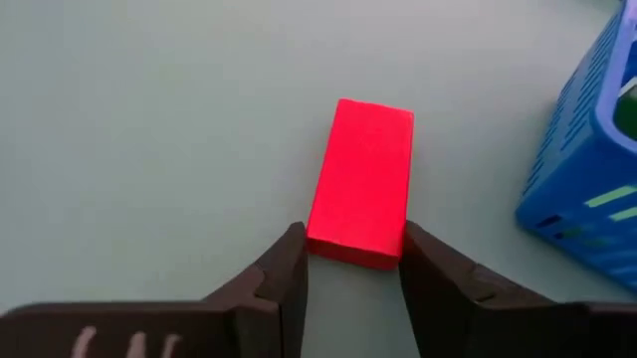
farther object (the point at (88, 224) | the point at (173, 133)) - The point at (173, 133)
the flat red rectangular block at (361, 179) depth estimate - 115 mm
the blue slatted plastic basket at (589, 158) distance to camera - 79 mm
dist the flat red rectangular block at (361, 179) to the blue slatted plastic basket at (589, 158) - 63 mm
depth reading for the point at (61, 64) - 143 mm
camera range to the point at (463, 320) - 63 mm
